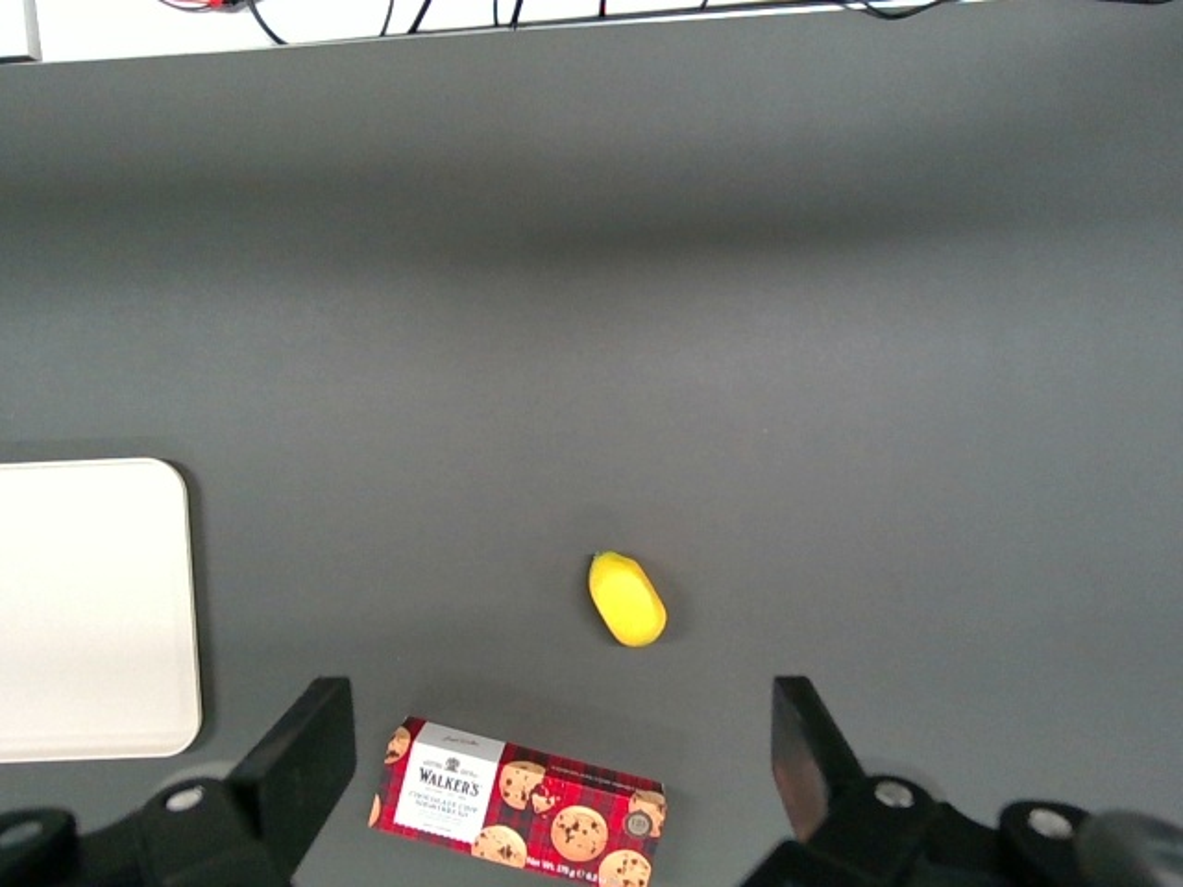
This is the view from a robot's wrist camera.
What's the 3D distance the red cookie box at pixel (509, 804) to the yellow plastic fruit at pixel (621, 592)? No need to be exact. approximately 7 in
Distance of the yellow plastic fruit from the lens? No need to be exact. approximately 22 in
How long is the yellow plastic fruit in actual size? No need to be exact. approximately 3 in
